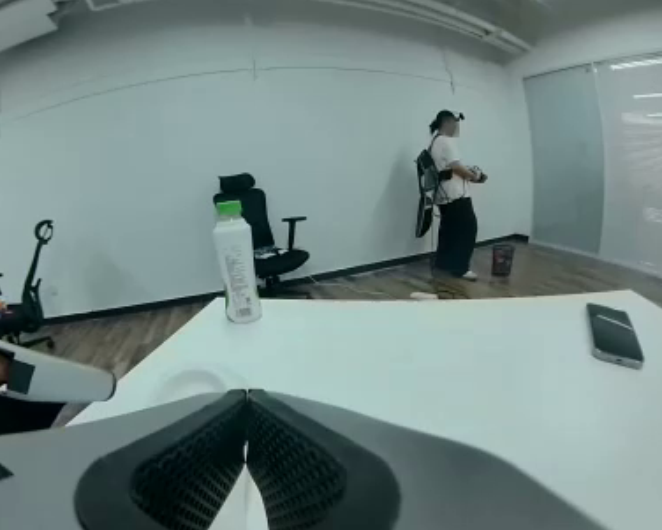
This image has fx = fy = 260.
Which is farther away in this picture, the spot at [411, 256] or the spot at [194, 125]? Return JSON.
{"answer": "spot at [411, 256]"}
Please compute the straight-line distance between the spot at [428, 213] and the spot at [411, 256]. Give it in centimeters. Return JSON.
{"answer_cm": 62}
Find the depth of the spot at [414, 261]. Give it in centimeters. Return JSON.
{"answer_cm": 325}
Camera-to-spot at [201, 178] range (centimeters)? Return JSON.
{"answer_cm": 206}
